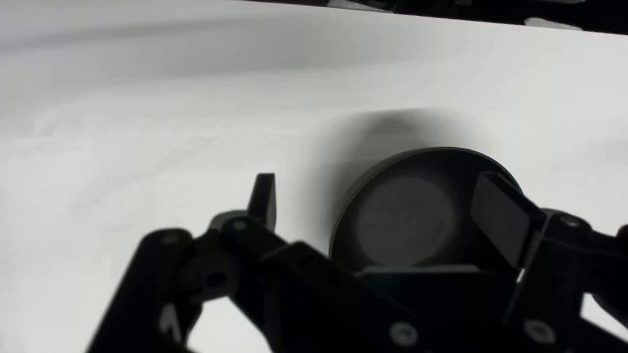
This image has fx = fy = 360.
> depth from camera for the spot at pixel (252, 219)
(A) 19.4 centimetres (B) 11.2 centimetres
(B) 11.2 centimetres
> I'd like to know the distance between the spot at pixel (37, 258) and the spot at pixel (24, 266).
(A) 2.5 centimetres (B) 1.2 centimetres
(B) 1.2 centimetres
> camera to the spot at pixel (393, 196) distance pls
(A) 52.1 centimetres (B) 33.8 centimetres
(B) 33.8 centimetres
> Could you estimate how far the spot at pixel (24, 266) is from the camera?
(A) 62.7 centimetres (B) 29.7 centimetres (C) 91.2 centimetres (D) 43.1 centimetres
(B) 29.7 centimetres
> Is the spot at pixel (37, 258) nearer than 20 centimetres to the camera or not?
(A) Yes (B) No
(B) No
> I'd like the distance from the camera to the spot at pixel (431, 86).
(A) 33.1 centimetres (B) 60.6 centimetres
(A) 33.1 centimetres
